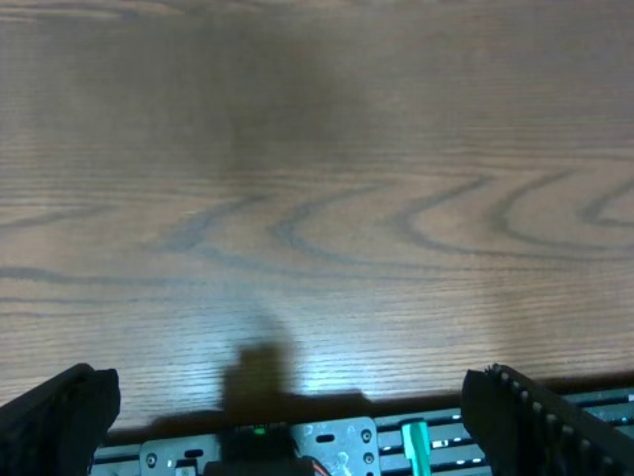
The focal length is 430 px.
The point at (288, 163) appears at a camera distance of 40.3 cm.
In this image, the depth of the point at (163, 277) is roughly 38.3 cm.
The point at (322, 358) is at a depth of 39.5 cm.
